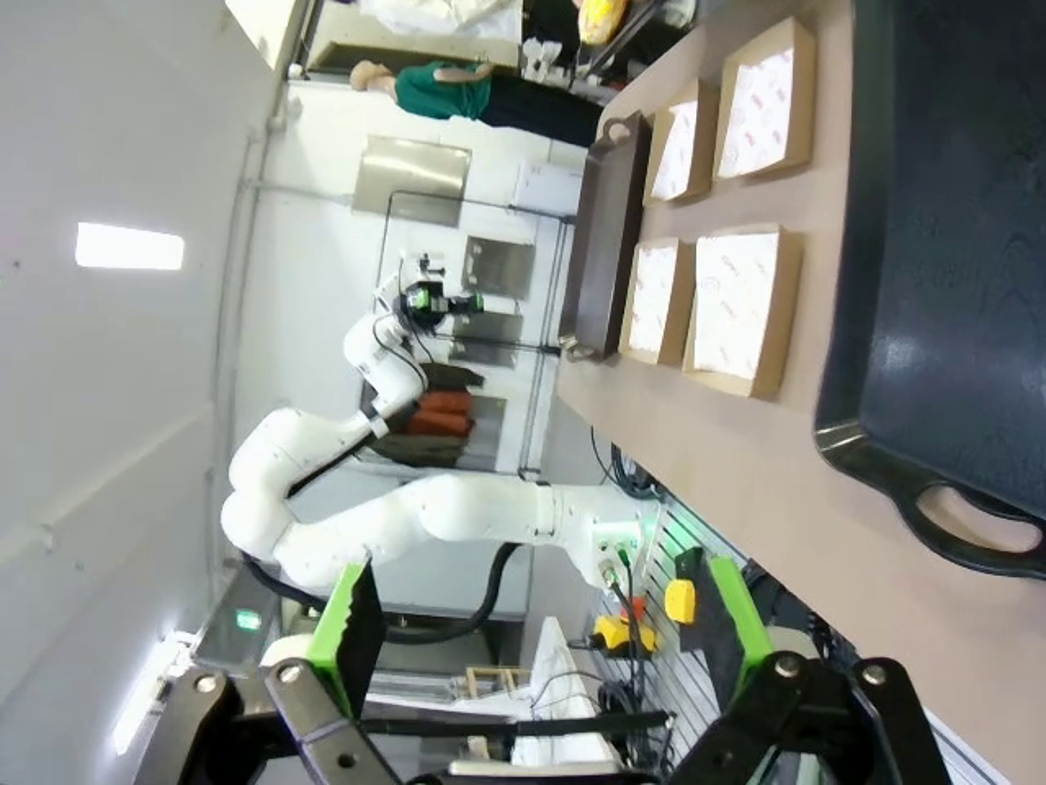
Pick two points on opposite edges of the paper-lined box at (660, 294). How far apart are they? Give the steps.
True size ≈ 14.4 cm
Edge pixels: (650, 362), (669, 239)
Size in the image = sqrt((669 - 650)^2 + (362 - 239)^2) = 124 px
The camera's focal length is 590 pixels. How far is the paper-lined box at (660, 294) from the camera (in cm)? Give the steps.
Depth = focal length * true size / size in the image = 590 * 14.4 / 124 = 68.5 cm
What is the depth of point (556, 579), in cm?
375.1
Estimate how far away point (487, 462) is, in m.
4.565
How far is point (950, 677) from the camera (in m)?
0.246
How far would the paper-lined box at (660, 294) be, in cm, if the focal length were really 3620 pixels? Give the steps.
Depth = focal length * true size / size in the image = 3620 * 14.4 / 124 = 420.4 cm
